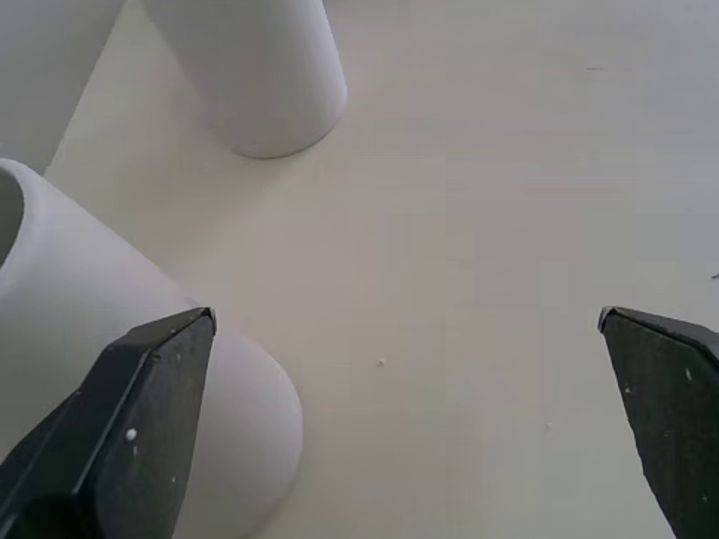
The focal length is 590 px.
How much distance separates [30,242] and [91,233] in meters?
0.021

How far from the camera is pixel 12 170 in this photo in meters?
0.141

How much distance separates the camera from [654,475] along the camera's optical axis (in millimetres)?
86

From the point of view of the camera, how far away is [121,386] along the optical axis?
6.8 cm

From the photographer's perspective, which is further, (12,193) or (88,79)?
(88,79)

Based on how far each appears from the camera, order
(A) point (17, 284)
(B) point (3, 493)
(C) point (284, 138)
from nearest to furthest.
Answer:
(B) point (3, 493)
(A) point (17, 284)
(C) point (284, 138)

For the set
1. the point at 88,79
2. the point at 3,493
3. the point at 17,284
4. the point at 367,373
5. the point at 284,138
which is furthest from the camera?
the point at 88,79

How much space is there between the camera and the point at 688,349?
0.076 m

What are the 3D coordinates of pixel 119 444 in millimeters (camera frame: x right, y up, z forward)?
(-26, -19, 62)

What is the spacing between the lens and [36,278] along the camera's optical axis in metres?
0.128

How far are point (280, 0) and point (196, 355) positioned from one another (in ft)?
0.731

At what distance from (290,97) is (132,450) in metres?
0.262

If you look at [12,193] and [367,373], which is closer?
[12,193]

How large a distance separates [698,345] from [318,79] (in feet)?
0.883

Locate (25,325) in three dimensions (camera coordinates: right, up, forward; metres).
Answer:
(-0.075, -0.013, 0.129)

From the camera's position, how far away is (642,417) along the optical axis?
0.295 feet

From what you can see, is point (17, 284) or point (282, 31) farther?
point (282, 31)

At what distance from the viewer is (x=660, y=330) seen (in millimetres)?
85

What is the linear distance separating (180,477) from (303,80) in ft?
0.839

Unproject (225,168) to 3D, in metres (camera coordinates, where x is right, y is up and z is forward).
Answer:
(-0.077, 0.058, 0.338)

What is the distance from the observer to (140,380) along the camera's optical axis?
0.070 meters

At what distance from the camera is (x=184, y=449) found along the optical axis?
85 mm
